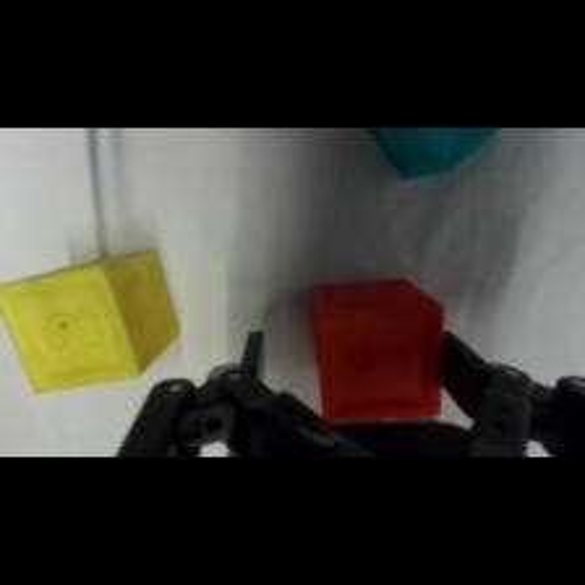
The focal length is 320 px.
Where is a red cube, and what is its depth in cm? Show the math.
Location: (379, 343)
Edges: (318, 353), (443, 349)
Apparent size = sqrt((443 - 318)**2 + (353 - 349)**2) = 125 px
Real size ~ 5.7 cm
Depth = focal length * real size / apparent size = 320 * 5.7 / 125 = 14.6 cm
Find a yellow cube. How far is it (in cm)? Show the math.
Location: (105, 322)
Edges: (76, 266), (106, 382)
Apparent size = sqrt((106 - 76)**2 + (382 - 266)**2) = 120 px
Real size ~ 5.7 cm
Depth = focal length * real size / apparent size = 320 * 5.7 / 120 = 15.2 cm
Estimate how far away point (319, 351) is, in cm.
14.7
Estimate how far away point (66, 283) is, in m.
0.142
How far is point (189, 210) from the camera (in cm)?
18.1
